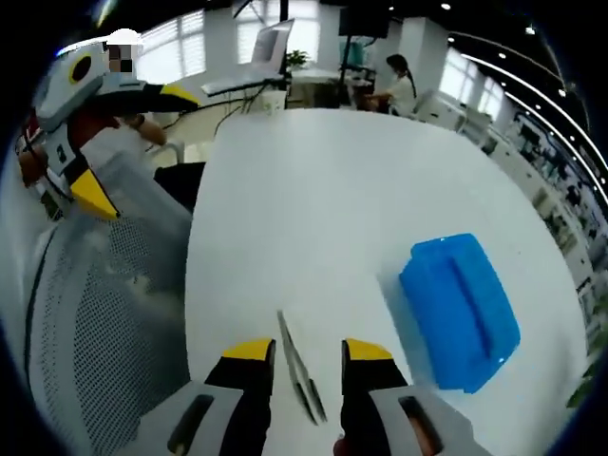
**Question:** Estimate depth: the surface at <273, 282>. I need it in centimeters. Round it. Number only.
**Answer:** 21

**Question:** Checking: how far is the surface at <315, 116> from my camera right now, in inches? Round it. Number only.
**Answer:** 21

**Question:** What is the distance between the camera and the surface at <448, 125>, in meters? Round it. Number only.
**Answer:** 2.03

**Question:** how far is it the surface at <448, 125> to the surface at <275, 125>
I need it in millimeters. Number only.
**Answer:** 3042

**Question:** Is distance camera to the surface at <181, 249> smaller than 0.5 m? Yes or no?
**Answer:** Yes

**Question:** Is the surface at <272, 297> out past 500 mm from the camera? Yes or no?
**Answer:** No

